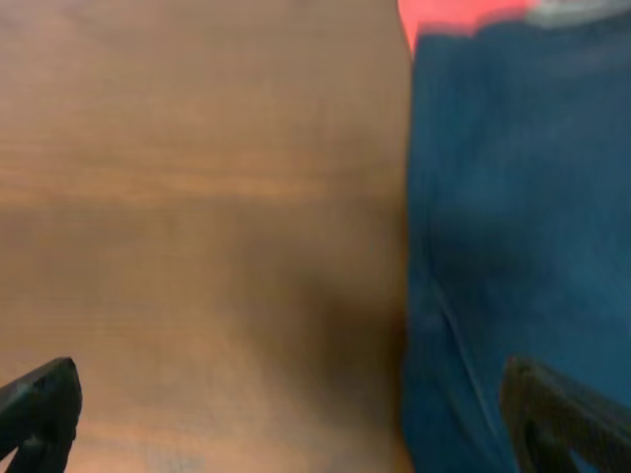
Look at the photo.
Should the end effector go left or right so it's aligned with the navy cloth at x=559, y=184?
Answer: right
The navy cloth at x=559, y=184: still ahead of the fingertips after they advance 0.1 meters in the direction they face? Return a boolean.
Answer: true
